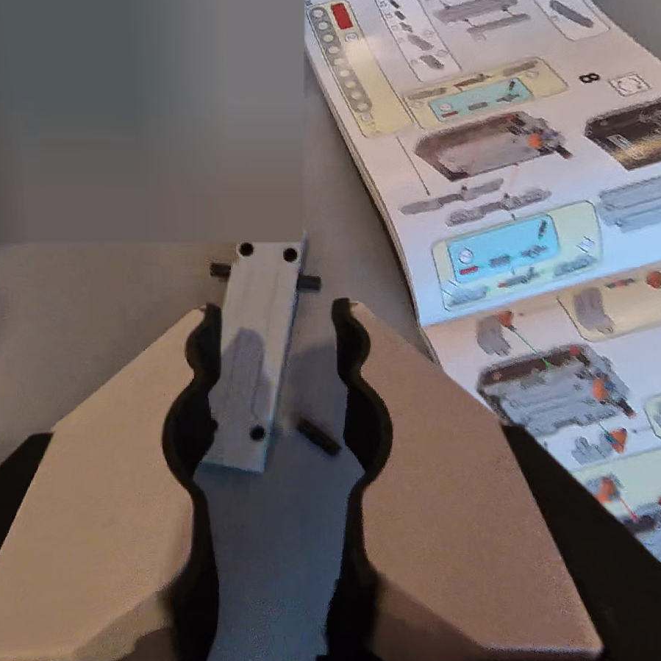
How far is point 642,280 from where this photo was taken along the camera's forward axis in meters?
0.219

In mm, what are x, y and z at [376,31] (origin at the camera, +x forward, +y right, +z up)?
(273, 19, 132)

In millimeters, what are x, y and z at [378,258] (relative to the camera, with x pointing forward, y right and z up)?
(230, 17, 27)

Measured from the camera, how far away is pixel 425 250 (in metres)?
0.210

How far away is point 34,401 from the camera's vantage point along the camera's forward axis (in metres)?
0.206

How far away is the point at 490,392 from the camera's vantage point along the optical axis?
0.198 m

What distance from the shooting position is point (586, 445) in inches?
7.59

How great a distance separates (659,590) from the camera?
7.1cm

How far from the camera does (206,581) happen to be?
7.5 centimetres

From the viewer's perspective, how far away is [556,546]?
0.076 m

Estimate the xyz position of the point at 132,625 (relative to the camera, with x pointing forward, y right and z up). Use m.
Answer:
(0.063, -0.022, -0.033)

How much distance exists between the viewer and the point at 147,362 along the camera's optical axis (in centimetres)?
10.8
